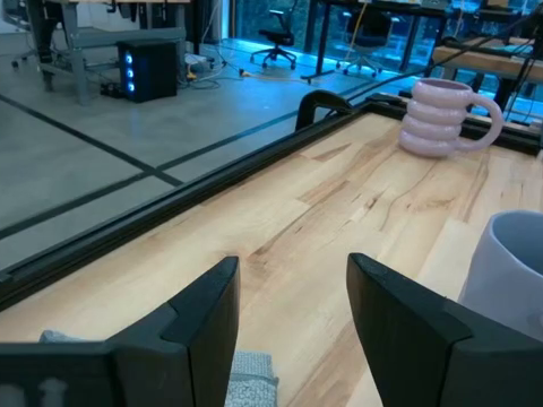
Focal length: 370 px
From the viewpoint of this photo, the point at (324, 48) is 458 cm away.
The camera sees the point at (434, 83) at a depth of 58 cm.
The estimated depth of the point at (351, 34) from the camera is 456 cm.
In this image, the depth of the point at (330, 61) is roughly 499 cm.
